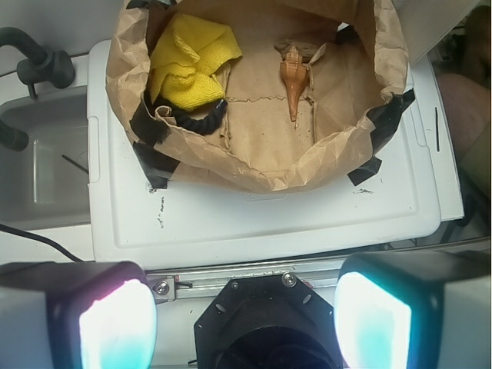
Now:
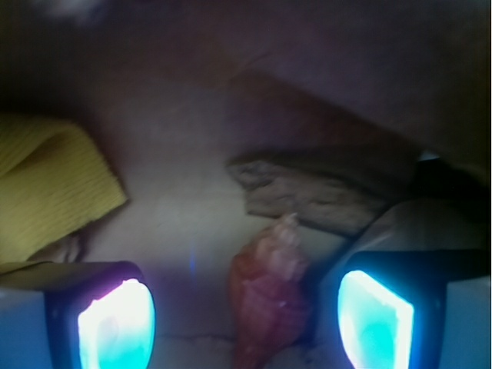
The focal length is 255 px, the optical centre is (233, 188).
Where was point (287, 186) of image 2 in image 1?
[294, 44]
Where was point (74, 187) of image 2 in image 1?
[230, 46]
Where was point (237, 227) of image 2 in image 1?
[279, 61]
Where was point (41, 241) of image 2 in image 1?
[222, 61]
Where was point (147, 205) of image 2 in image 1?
[249, 56]
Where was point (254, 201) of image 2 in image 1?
[284, 52]
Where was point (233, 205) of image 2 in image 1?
[277, 55]
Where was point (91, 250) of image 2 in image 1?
[231, 71]
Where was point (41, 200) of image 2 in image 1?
[222, 48]
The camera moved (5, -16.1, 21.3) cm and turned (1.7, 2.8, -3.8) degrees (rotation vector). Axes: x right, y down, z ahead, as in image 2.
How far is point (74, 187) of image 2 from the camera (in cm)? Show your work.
In image 1: (230, 46)
Lens distortion: small
Corrected for the turn = (230, 46) rotated by (-1.7, -2.8, 3.8) degrees = (227, 55)
Parallax in x = 227 - 74 = 153 px
Pixels from centre = 227 - 233 = -6 px
Depth = (focal length * move right - pixels from centre * move ahead) / parallax = (255 * 5 - (-6) * 21.3) / 153 = (1275 - (-127.8)) / 153 = 1402.8 / 153 = 9.2 cm
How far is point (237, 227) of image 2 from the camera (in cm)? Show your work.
In image 1: (279, 61)
Lens distortion: small
Corrected for the turn = (279, 61) rotated by (-1.7, -2.8, 3.8) degrees = (274, 74)
Parallax in y = 74 - 227 = -153 px
Pixels from centre = 74 - 188 = -114 px
Depth = (focal length * move down - pixels from centre * move ahead) / parallax = (255 * (-16.1) - (-114) * 21.3) / (-153) = (-4105.5 - (-2428.2)) / (-153) = -1677.3 / (-153) = 11.0 cm
